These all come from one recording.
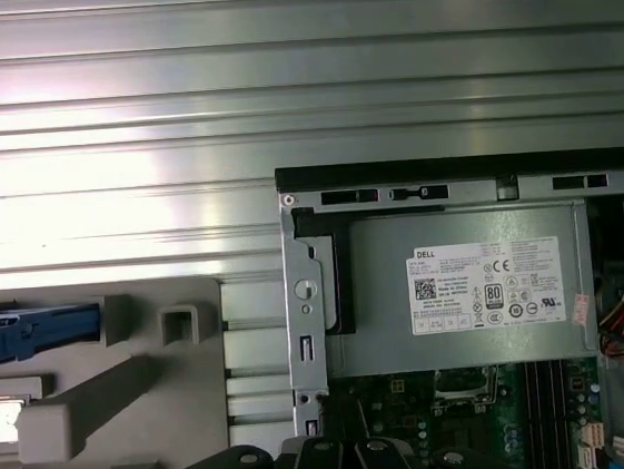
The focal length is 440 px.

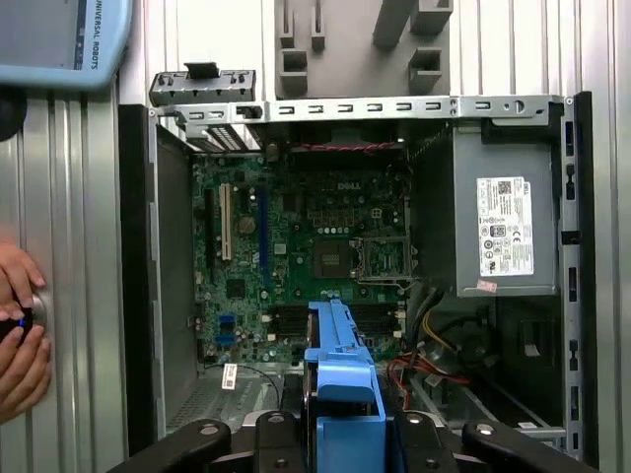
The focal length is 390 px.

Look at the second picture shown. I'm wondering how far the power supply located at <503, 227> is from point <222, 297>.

30.2 cm

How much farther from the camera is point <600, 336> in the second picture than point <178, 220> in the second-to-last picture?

9.0 cm

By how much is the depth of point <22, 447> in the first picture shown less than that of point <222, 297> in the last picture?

23.0 cm

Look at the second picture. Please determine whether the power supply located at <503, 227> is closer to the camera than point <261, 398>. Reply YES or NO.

YES

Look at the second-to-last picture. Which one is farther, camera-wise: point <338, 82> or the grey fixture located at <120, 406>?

Point <338, 82>

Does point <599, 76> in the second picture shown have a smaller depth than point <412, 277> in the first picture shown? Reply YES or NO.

NO

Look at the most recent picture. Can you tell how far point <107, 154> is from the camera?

46.9 cm

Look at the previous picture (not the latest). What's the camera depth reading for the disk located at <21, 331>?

23.4 cm

